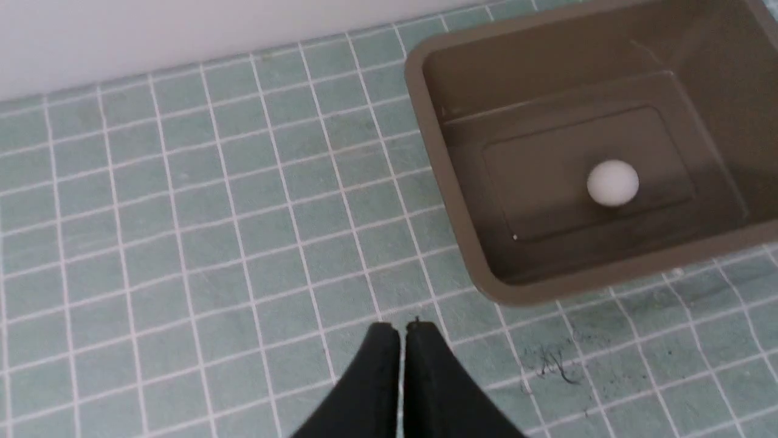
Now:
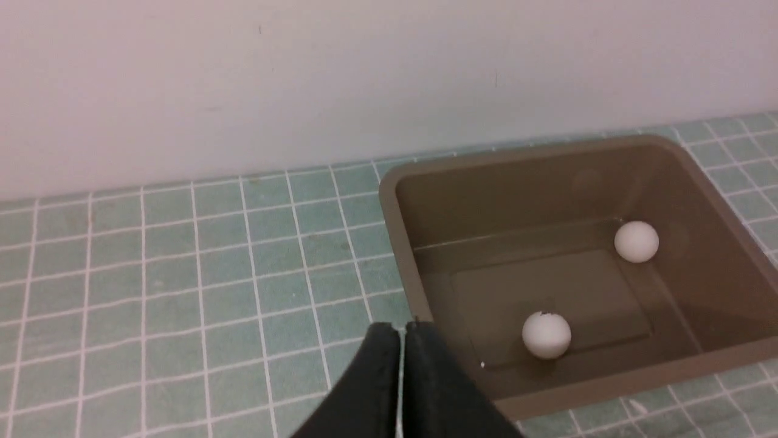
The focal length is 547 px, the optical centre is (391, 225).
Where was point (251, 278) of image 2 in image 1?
[277, 166]
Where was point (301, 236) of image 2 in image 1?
[323, 117]
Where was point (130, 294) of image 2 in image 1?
[157, 189]
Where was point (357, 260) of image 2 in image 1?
[384, 140]
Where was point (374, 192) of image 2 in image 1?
[398, 62]
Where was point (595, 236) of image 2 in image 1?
[640, 94]
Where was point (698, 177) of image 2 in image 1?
[761, 22]
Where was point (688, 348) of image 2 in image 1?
[733, 210]
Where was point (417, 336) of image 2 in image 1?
on the gripper
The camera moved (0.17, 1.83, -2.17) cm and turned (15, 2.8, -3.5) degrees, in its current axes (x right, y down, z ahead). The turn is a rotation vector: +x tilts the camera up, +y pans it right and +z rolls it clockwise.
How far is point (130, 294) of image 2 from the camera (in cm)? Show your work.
Same point in image 1: (157, 189)
Lens distortion: small
With the camera's turn undone = (157, 189) rotated by (-15, -2.8, 3.5) degrees = (119, 319)
Shift in y = 319 - 294 = 25 px
Pixels from centre = 319 - 225 = 94 px
Depth = (focal length * move down - pixels from centre * move ahead) / shift = (547 * 1.83 - 94 * (-2.17)) / 25 = (1001.01 - (-203.98)) / 25 = 1204.99 / 25 = 48.2 cm
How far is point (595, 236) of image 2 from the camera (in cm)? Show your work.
Same point in image 1: (640, 94)
Lens distortion: small
With the camera's turn undone = (640, 94) rotated by (-15, -2.8, 3.5) degrees = (606, 255)
Shift in y = 255 - 236 = 19 px
Pixels from centre = 255 - 225 = 30 px
Depth = (focal length * move down - pixels from centre * move ahead) / shift = (547 * 1.83 - 30 * (-2.17)) / 19 = (1001.01 - (-65.1)) / 19 = 1066.11 / 19 = 56.1 cm
